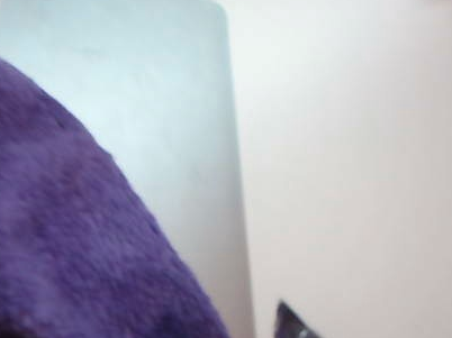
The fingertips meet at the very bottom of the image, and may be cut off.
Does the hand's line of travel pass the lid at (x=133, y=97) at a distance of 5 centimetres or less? Yes.
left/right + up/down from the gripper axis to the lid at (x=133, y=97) Left 0.003 metres / down 0.030 metres.
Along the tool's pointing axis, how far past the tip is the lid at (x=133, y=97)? 0.154 metres.
